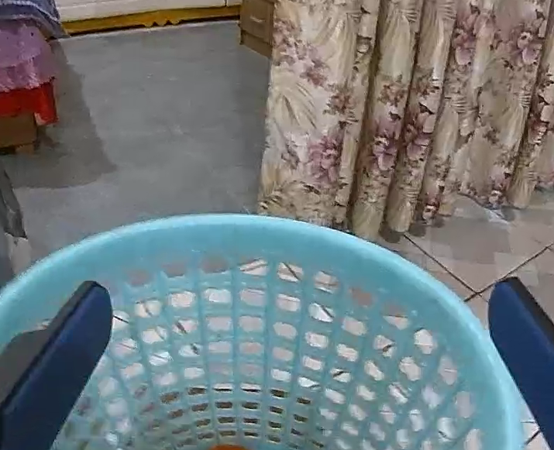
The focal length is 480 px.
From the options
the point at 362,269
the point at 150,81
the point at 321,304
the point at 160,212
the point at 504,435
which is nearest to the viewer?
the point at 504,435

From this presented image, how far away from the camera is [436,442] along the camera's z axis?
231 millimetres

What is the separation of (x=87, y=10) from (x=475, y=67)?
7.314 feet

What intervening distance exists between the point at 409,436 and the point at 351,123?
621 mm

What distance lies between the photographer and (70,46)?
7.109 ft

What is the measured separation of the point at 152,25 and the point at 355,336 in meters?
2.645

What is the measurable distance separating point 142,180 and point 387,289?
108.2 centimetres

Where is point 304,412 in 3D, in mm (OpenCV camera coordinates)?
(20, 147, 352)

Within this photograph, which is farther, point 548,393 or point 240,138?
point 240,138

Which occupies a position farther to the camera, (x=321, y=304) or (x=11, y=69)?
(x=11, y=69)

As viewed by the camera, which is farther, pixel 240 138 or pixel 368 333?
pixel 240 138

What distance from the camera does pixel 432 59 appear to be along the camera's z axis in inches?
31.21

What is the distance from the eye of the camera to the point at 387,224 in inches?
40.71

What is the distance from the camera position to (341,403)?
1.059ft

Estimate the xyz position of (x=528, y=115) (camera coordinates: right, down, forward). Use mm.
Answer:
(587, -239, 981)

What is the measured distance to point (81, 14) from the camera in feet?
7.520

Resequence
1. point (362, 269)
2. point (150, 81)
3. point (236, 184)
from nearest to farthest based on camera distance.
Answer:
point (362, 269) < point (236, 184) < point (150, 81)

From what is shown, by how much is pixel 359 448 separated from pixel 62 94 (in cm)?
173.8

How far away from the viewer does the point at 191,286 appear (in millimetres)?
297

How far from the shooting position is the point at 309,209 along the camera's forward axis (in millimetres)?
886

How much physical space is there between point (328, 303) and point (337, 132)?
0.543 meters

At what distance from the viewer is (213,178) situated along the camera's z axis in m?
1.285

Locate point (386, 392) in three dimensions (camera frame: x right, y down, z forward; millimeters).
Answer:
(67, 107, 283)
